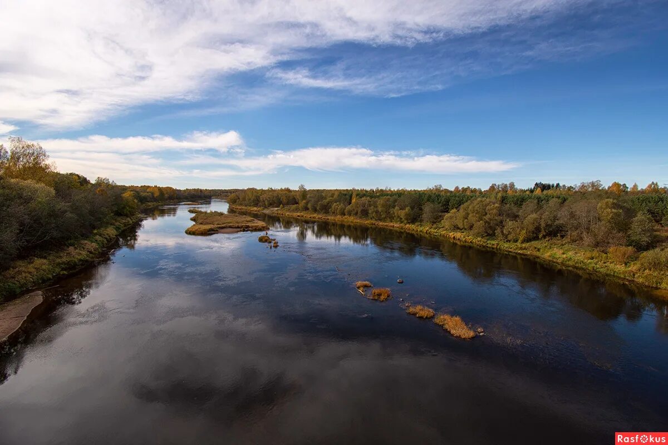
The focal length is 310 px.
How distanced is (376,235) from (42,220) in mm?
55195

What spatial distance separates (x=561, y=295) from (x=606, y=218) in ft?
62.1

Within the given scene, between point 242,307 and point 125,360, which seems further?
point 242,307

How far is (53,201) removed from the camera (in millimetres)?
36375

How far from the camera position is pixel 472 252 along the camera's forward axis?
53094mm

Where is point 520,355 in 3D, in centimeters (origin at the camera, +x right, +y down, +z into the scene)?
(1192, 851, 1981)

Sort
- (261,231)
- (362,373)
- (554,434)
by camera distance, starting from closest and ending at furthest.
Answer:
(554,434), (362,373), (261,231)

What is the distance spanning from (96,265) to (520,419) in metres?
45.6

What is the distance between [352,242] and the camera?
59844mm

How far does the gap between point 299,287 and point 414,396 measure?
694 inches

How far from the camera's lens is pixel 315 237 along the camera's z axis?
66.1 metres

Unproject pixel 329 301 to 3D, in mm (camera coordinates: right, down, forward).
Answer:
(-423, 7097, 27781)

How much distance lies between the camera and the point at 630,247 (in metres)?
39.6

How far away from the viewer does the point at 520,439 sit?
1327 centimetres

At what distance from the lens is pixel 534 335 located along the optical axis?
74.4 feet

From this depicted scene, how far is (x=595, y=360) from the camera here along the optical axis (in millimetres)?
19656

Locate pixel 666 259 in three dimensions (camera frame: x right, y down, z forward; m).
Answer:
(36.89, 4.11, 34.44)

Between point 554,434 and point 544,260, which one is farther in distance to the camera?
point 544,260

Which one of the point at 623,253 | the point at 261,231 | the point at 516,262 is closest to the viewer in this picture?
the point at 623,253

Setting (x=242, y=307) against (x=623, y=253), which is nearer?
(x=242, y=307)

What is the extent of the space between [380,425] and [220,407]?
7431 mm

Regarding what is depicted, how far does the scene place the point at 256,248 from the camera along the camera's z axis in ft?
166

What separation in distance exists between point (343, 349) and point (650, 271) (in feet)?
128
